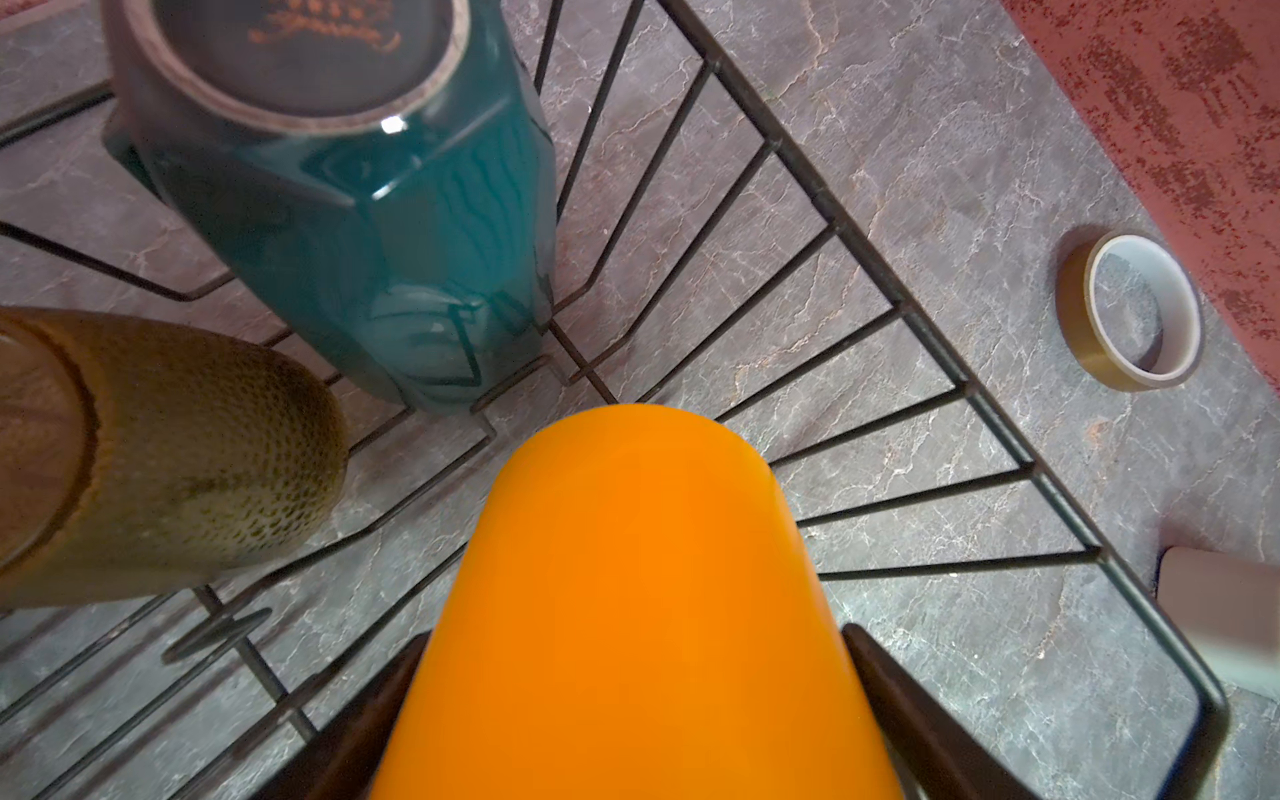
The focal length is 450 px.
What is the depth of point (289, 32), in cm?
6.8
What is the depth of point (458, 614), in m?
0.070
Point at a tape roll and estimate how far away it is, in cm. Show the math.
Pixel: (1091, 345)
Edges: (1115, 232), (1142, 391)
Span in pixels = √((1142 − 1115)² + (391 − 232)²) = 161 px
Physical span ≈ 9.0 cm
Distance from the camera = focal length × physical span / span in pixels = 450 × 9.0 / 161 = 25.2 cm
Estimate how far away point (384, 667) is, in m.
0.083
